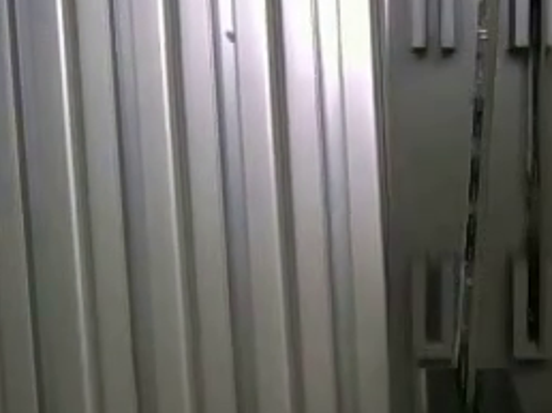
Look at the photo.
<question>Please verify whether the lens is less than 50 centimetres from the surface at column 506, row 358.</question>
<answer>yes</answer>
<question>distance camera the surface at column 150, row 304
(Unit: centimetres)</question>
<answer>34.4 centimetres</answer>
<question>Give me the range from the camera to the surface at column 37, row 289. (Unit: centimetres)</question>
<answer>35.2 centimetres</answer>
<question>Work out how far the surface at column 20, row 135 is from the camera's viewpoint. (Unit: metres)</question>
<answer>0.347 metres</answer>
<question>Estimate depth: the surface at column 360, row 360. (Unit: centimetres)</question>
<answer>33.2 centimetres</answer>
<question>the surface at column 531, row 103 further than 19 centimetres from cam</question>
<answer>yes</answer>
